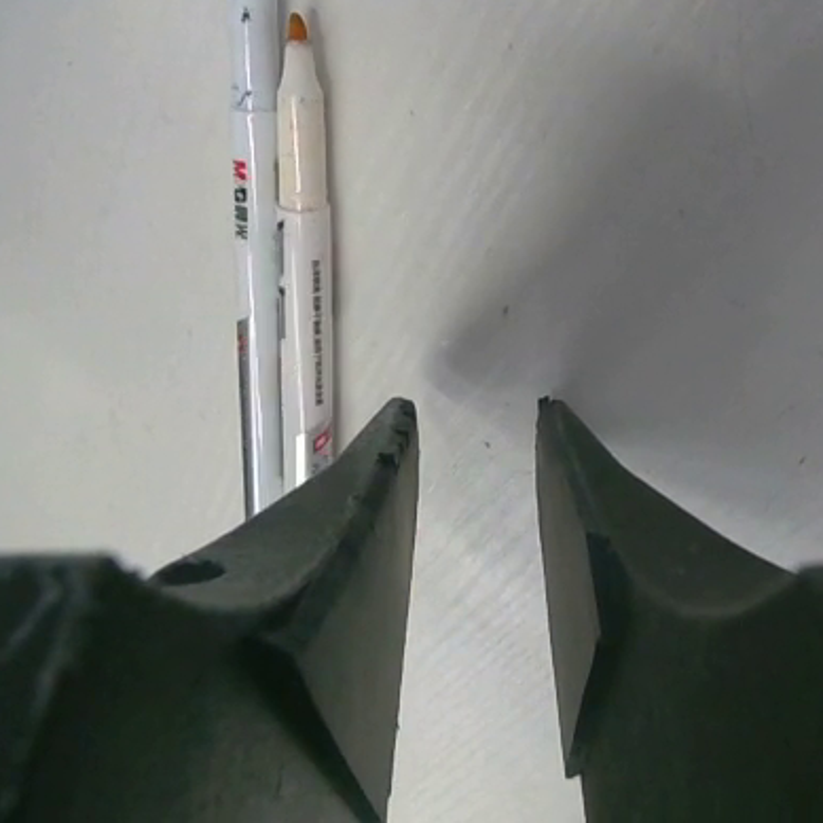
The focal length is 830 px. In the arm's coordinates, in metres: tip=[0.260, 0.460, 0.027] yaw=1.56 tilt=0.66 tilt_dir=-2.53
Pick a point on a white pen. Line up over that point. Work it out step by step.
White pen: at (303, 197)
Where the gripper would land: (494, 403)
Offset right in the image ≈ -0.036 m
Offset up in the image ≈ 0.037 m
Image right, in the arm's axes = (cos(yaw), sin(yaw)) = (cos(1.56), sin(1.56)) = (0.011, 1.000)
Image up, in the arm's axes = (-sin(yaw), cos(yaw)) = (-1.000, 0.011)
Move = offset right * image right + offset up * image up = -0.036 * (0.011, 1.000) + 0.037 * (-1.000, 0.011) = (-0.037, -0.036) m
Goal = tip + move = (0.260, 0.460) + (-0.037, -0.036) = (0.223, 0.424) m
Length of the move = sqrt((-0.037)^2 + (-0.036)^2) = 0.052 m
Already lined up (within 0.02 m)? 0.052 >= 0.02, so no
